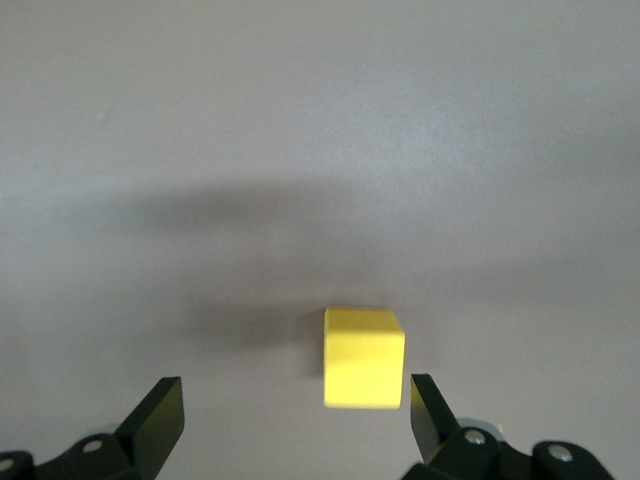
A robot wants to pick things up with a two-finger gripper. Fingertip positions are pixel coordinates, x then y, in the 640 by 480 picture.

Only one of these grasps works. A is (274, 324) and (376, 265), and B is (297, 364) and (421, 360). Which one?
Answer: B

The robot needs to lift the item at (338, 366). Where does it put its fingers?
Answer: [[309, 348], [409, 350]]

